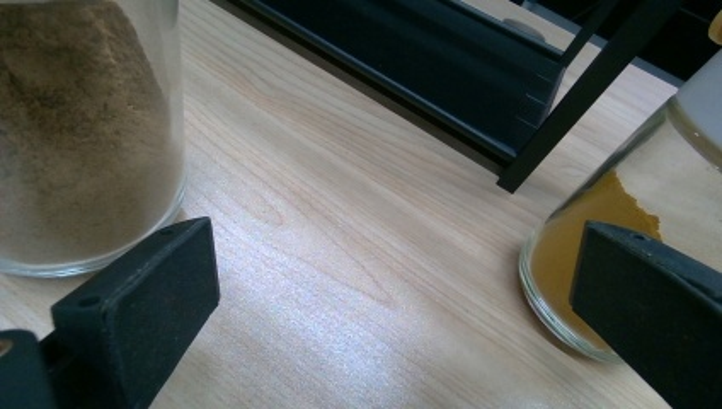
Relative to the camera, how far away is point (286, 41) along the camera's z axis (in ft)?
0.59

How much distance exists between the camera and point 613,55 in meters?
0.10

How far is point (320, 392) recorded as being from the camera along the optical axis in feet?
0.28
